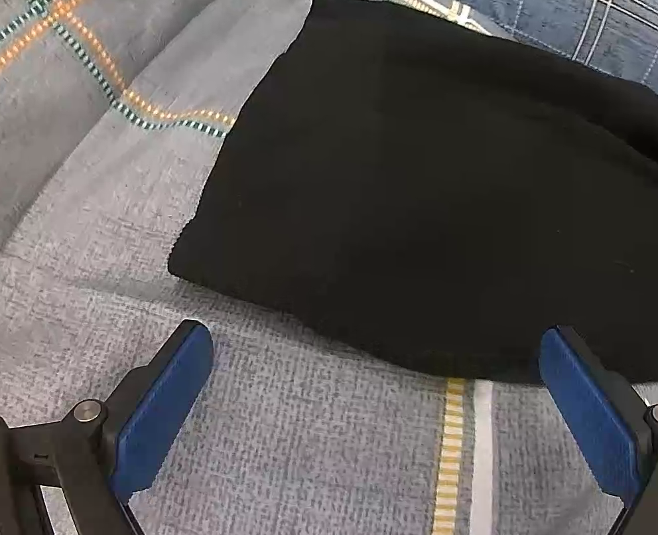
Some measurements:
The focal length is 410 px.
Prompt: Estimate how far from the lens the spot at pixel x=568, y=308 is. Use inches. Answer in JSON.
Response: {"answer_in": 5.4}

Prompt: Judging from the image, how far is the spot at pixel x=46, y=339 from the spot at pixel x=424, y=534 (inches)? Answer in JSON.
Response: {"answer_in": 5.3}

Prompt: Compare the depth of the spot at pixel x=212, y=316 and the spot at pixel x=273, y=94; which is closer to the camera? Answer in JSON.
Response: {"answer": "spot at pixel x=212, y=316"}

Prompt: depth of the spot at pixel x=424, y=534
Use inches. Answer in JSON.
Response: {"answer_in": 4.0}

